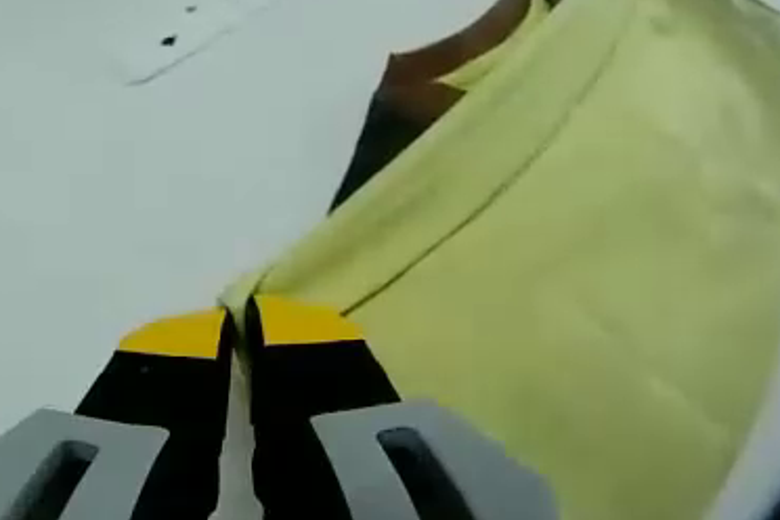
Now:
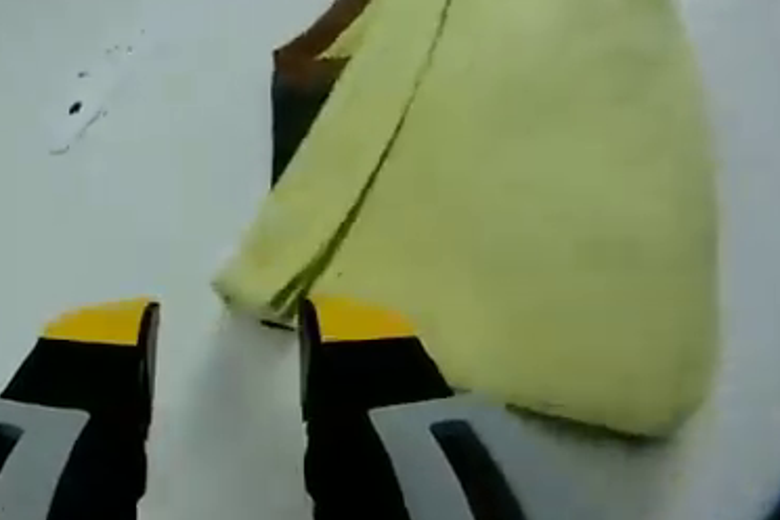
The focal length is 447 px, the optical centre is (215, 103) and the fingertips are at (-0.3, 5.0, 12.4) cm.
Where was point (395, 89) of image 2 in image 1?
[504, 148]
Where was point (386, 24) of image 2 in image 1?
[520, 69]
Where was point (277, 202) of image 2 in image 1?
[328, 230]
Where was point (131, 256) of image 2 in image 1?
[173, 215]
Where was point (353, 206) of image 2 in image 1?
[407, 264]
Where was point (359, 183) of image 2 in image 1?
[423, 242]
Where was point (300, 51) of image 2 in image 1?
[419, 65]
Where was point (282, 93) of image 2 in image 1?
[383, 104]
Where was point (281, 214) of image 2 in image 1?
[325, 245]
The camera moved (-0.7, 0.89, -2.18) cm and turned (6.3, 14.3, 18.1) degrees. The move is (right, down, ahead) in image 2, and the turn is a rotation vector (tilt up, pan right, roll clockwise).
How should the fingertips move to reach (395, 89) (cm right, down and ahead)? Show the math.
In image 1: (504, 148)
Lens distortion: too large to triangulate
Depth ≈ 18.1 cm
Right of the camera ≈ 7.7 cm
Down from the camera ≈ -0.6 cm
From the fingertips = (right, down, depth) - fingertips = (7.7, -0.6, 18.1) - (-0.3, 5.0, 12.4) = (8.0, -5.6, 5.7) cm
Between the fingers? no
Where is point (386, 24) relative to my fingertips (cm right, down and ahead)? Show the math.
In image 1: (520, 69)
Lens distortion: too large to triangulate
Depth ≈ 21.2 cm
Right of the camera ≈ 8.7 cm
Down from the camera ≈ -4.0 cm
From the fingertips = (right, down, depth) - fingertips = (8.7, -4.0, 21.2) - (-0.3, 5.0, 12.4) = (9.0, -9.0, 8.8) cm
Between the fingers? no
